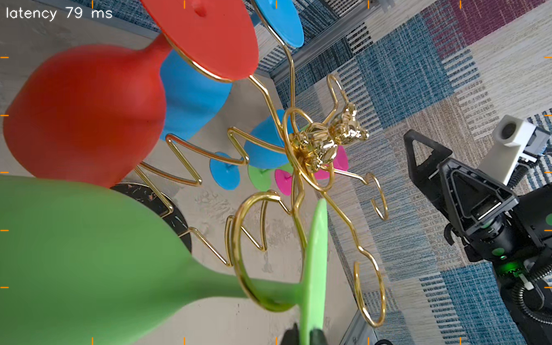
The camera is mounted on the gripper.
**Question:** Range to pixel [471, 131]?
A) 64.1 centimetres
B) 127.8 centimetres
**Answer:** A) 64.1 centimetres

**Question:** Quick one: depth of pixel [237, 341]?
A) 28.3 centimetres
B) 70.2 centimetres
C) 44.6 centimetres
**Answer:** C) 44.6 centimetres

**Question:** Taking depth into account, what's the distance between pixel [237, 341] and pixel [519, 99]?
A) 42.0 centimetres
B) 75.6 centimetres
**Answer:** B) 75.6 centimetres

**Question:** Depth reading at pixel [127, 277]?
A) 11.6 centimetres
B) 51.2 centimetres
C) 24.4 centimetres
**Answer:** A) 11.6 centimetres

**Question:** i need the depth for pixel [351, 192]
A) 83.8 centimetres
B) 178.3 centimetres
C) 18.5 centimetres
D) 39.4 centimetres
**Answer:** A) 83.8 centimetres

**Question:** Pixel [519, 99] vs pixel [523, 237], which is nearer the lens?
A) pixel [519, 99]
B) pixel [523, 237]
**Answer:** B) pixel [523, 237]

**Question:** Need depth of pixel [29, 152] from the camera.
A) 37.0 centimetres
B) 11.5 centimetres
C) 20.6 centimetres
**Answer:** C) 20.6 centimetres

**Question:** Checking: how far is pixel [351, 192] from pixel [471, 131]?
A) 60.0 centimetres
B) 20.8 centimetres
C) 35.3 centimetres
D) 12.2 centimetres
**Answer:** C) 35.3 centimetres

